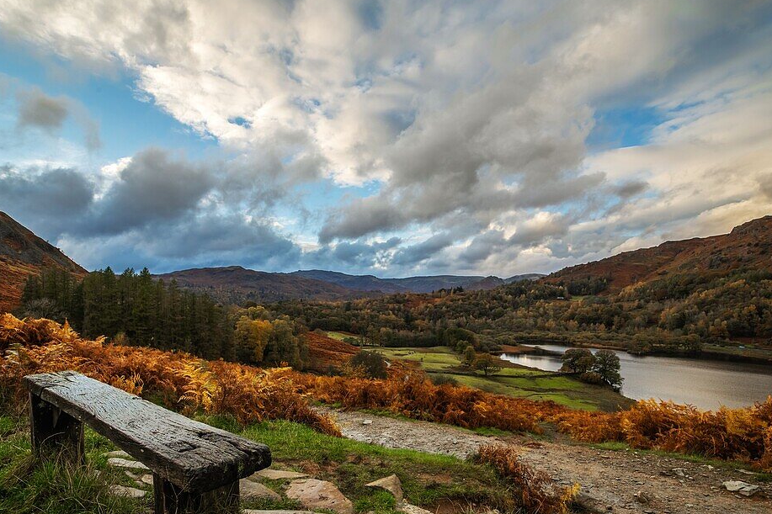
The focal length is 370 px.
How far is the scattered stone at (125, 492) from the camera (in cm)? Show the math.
Opposite edges: (109, 489), (145, 495)
Physical size ≈ 37.1 cm
Size in the image = √((145 - 109)² + (495 - 489)²) = 36 px
Depth = focal length · physical size / size in the image = 370 · 37.1 / 36 = 381.3 cm
